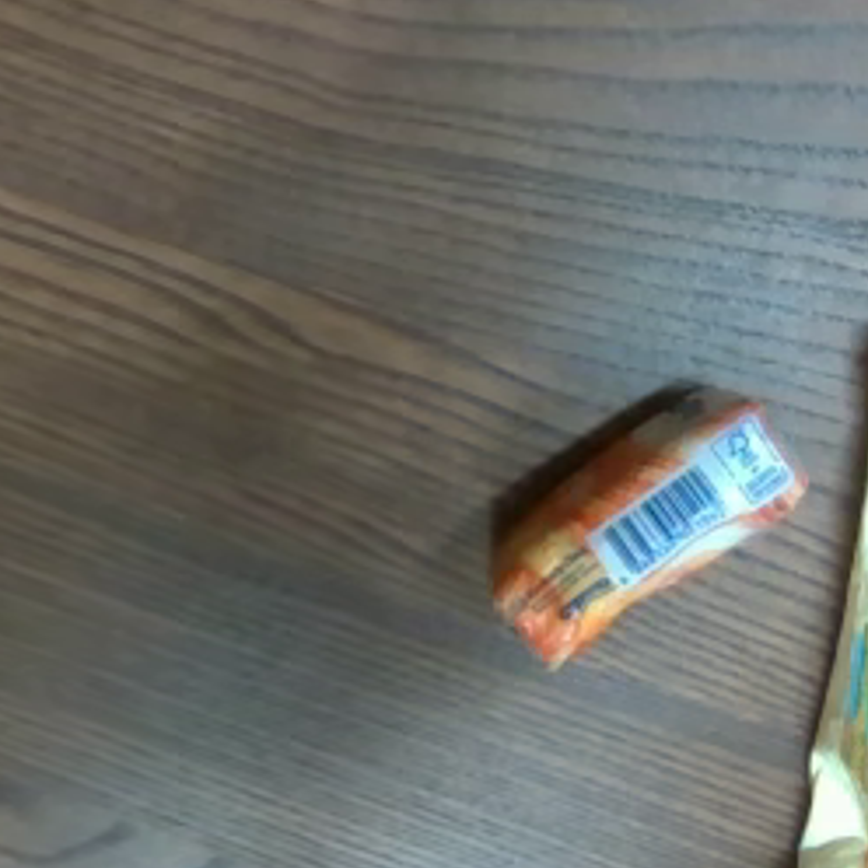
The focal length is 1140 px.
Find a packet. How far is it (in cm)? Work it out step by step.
Position in the image: (694, 481)
Endpoints: (502, 608), (771, 431)
Size in pixels = √((771 - 502)² + (608 - 431)²) = 322 px
Real size ≈ 7.1 cm
Depth = focal length · real size / size in pixels = 1140 · 7.1 / 322 = 25.1 cm
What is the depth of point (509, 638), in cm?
31.5
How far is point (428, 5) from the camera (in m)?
0.285
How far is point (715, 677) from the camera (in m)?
0.313
